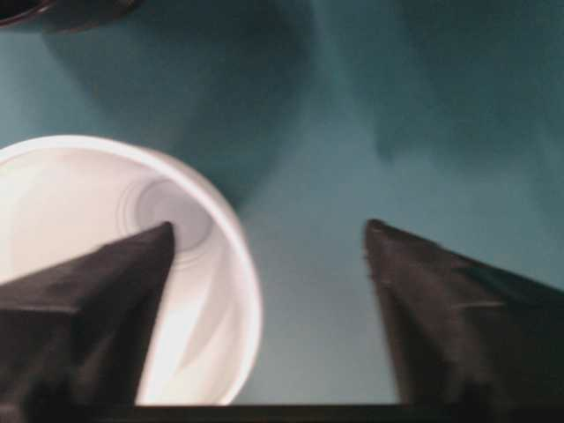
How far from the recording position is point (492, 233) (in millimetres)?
201

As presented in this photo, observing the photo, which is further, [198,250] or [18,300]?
[198,250]

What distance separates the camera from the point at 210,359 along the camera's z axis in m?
0.17

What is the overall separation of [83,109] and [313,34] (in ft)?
0.27

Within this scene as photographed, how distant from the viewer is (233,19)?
0.18m

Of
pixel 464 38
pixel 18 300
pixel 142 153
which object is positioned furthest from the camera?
pixel 464 38

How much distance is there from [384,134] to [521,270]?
0.07 metres

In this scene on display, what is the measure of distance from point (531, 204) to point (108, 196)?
14.9 cm

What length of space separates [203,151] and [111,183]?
0.03m

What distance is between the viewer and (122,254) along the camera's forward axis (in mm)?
96

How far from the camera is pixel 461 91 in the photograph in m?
0.18

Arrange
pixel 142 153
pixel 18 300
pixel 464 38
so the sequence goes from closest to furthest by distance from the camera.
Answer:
1. pixel 18 300
2. pixel 142 153
3. pixel 464 38

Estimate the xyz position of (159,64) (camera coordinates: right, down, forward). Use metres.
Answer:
(-0.045, -0.058, 0.185)

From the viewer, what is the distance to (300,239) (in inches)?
7.99

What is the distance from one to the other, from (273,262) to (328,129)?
0.05m

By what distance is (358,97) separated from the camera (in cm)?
18.7

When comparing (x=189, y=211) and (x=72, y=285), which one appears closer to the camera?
(x=72, y=285)

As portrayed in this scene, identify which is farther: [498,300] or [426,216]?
[426,216]

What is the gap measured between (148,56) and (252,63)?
35mm

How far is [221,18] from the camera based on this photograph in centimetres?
18.0

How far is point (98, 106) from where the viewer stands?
19.0 centimetres

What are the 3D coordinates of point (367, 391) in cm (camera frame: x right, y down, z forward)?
(3.0, 6.2, 22.2)

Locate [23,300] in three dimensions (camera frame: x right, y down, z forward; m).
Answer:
(-0.034, 0.008, 0.069)
